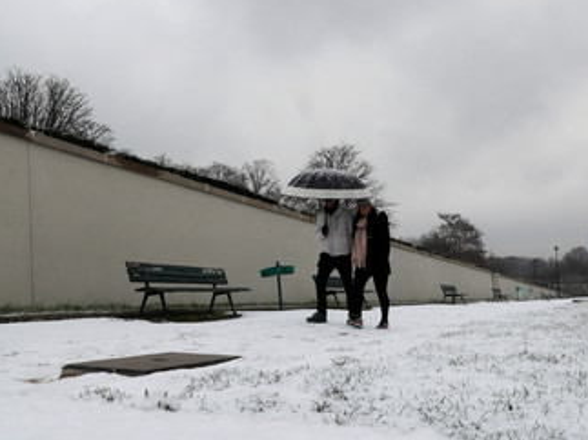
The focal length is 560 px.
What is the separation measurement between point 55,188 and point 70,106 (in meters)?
19.7

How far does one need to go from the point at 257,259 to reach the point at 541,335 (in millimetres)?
9336

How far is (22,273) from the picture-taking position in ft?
28.7

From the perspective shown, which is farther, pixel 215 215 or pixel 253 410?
pixel 215 215

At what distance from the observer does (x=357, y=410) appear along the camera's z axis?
2.34m

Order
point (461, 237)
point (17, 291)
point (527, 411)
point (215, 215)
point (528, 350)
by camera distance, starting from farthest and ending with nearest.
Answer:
point (461, 237), point (215, 215), point (17, 291), point (528, 350), point (527, 411)

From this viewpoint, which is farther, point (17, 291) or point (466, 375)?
point (17, 291)

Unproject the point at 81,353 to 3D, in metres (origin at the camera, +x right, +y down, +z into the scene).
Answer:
(-1.73, 1.09, 4.60)

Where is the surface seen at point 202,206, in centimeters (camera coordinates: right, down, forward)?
(-202, -29, 1265)

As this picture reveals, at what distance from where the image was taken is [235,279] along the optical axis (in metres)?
13.4

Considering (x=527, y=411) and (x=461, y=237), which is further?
(x=461, y=237)

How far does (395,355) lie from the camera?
4.24 metres

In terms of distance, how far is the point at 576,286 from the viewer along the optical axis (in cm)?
7815

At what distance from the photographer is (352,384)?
2910mm

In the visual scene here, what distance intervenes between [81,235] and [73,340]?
15.0 ft

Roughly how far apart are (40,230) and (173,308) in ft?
9.00

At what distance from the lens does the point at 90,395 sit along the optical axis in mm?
2719

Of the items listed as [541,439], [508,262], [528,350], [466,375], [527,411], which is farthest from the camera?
[508,262]

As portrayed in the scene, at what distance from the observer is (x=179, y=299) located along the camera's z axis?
11.6 metres

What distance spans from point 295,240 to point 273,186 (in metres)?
24.2

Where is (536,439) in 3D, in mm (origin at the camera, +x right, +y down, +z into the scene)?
(839, 761, 1910)

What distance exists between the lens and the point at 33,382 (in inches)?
128

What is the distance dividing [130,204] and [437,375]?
8.69m
